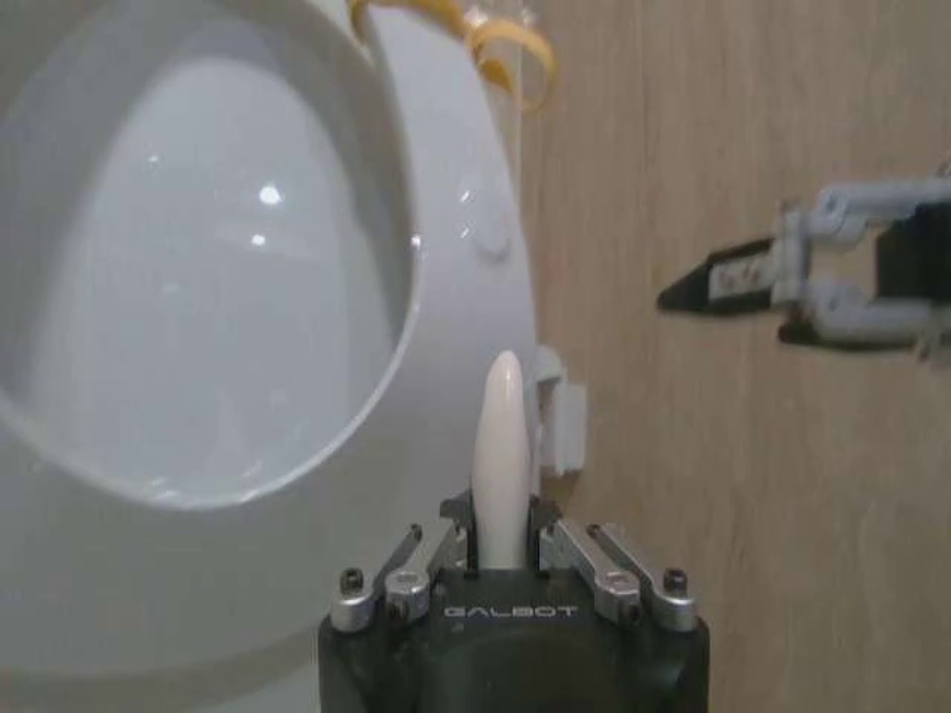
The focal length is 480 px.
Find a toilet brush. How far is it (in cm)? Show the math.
Pixel: (500, 453)
Opposite edges: (475, 459), (531, 461)
Size in the image = sqrt((531 - 475)**2 + (461 - 459)**2) = 56 px
True size ~ 2.1 cm
Depth = focal length * true size / size in the image = 480 * 2.1 / 56 = 18.0 cm
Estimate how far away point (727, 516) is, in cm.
49.4
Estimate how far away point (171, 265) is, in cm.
28.3
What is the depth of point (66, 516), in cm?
18.6
